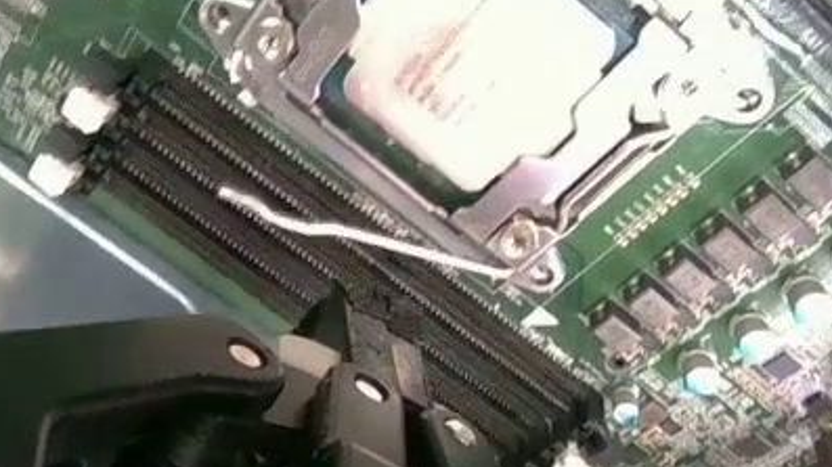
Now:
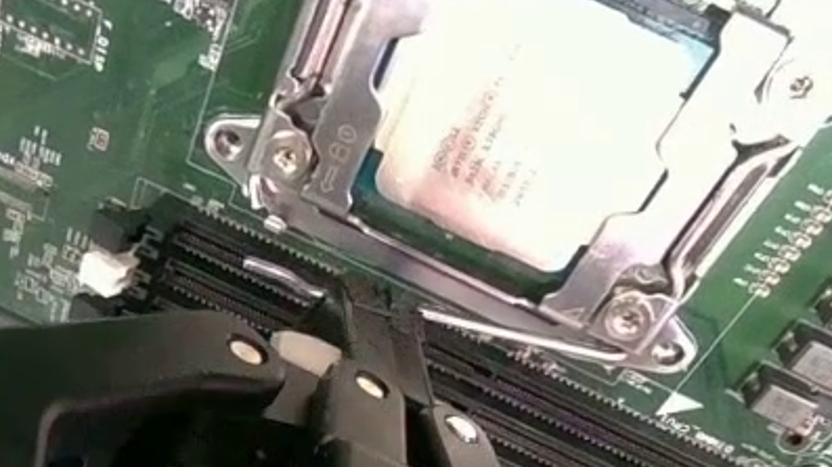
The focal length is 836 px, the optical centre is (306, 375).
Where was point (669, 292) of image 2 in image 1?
[554, 227]
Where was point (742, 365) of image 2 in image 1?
[595, 296]
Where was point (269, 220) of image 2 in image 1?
[242, 95]
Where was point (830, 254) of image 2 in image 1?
[679, 223]
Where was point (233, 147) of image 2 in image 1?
[223, 21]
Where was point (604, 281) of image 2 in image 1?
[507, 208]
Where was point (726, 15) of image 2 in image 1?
[648, 17]
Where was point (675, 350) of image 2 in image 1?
[548, 274]
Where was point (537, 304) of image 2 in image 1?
[449, 215]
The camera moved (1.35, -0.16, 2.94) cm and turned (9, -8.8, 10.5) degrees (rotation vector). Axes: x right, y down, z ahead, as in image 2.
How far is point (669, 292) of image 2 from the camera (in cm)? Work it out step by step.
Match in image 1: (554, 227)
Lens distortion: small
Corrected for the turn = (554, 227) rotated by (-9, 8.8, -10.5) degrees = (673, 299)
Shift in y = 299 - 292 = 7 px, too small to triangulate
Estimated depth: about 15.0 cm
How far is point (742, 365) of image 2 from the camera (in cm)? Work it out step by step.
Match in image 1: (595, 296)
Lens distortion: small
Corrected for the turn = (595, 296) rotated by (-9, 8.8, -10.5) degrees = (736, 360)
Shift in x = 736 - 742 = -6 px, too small to triangulate
Estimated depth: about 15.8 cm
